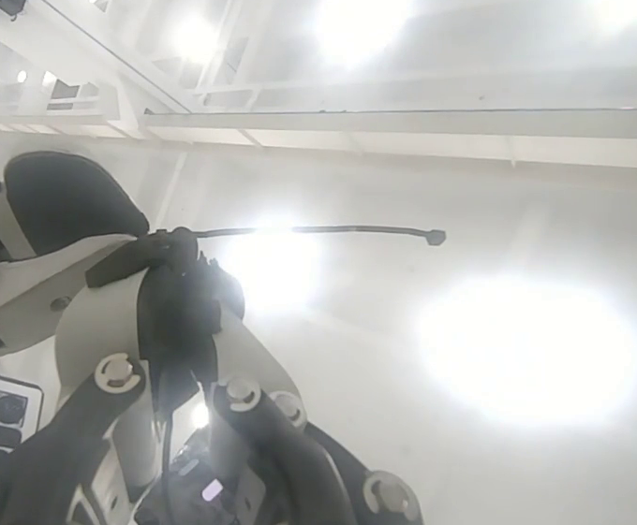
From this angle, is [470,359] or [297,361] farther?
[297,361]

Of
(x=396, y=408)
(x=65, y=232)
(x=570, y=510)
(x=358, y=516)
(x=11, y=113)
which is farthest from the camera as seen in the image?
(x=11, y=113)

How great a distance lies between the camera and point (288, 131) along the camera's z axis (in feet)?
8.85

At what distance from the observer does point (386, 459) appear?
246.1 cm

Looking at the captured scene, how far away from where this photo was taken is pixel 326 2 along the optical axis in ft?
11.57

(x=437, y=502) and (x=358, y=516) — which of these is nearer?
(x=358, y=516)

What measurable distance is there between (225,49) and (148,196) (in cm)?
160.4

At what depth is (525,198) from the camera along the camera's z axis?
263.8 centimetres

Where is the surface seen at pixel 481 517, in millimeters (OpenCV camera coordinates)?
(697, 1189, 2203)

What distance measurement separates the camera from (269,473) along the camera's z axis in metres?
0.08

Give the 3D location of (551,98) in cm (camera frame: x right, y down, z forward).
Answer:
(103.9, -78.1, 252.0)

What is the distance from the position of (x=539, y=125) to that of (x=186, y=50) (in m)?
3.72

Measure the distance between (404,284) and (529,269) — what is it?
0.59 metres

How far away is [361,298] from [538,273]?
2.955 ft

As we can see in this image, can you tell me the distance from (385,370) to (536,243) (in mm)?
989

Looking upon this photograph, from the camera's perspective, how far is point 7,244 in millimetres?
134

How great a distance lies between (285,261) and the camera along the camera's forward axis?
3194 millimetres

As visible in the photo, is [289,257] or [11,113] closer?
[289,257]

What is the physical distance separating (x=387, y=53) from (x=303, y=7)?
100.4 centimetres

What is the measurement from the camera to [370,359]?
2729mm

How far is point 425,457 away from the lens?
2.40m

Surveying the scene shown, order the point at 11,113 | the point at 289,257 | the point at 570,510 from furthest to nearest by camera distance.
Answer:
the point at 11,113
the point at 289,257
the point at 570,510

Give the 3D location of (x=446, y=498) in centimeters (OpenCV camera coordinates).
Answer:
(57.6, 116.6, 228.6)
